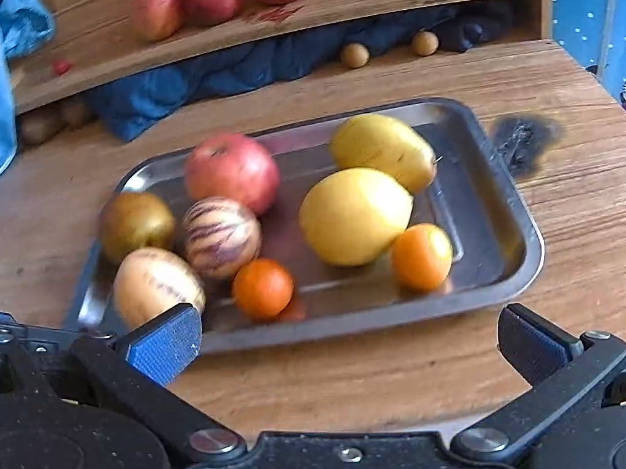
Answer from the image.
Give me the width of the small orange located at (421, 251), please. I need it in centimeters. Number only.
3
